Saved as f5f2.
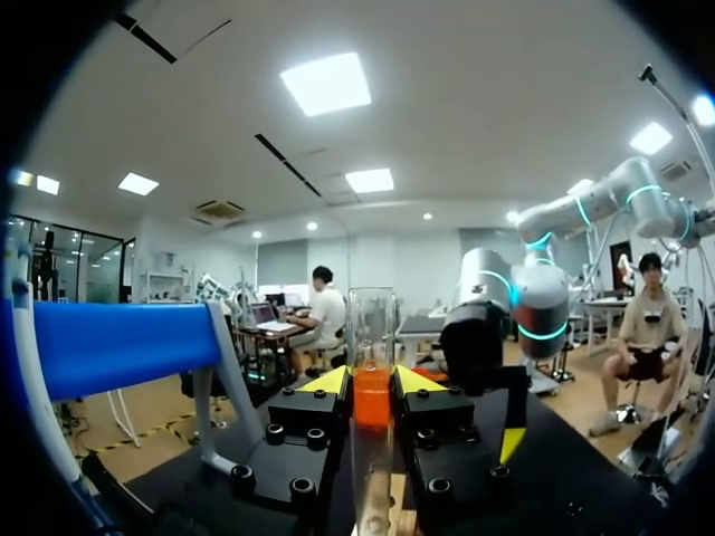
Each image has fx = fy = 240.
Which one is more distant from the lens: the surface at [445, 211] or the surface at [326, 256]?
The surface at [326, 256]
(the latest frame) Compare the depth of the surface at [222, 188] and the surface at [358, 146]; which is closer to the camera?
The surface at [358, 146]
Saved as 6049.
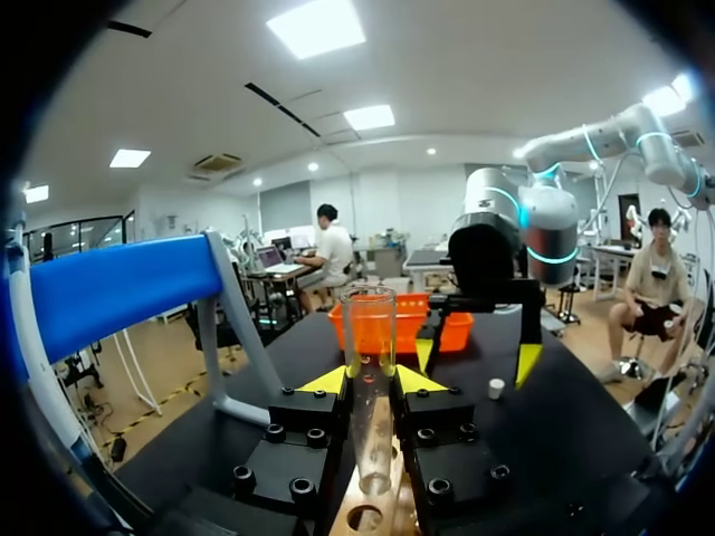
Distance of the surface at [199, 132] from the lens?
Approx. 1.99 m
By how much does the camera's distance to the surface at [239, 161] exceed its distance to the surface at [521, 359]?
Approx. 3.21 m
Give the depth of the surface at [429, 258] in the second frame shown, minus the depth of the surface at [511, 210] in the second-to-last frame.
-1.85 m
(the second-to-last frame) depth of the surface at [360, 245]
Approx. 5.51 m
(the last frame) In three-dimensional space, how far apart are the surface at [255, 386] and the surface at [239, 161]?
Approx. 4.33 m
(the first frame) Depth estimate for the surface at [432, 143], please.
Approx. 2.27 m
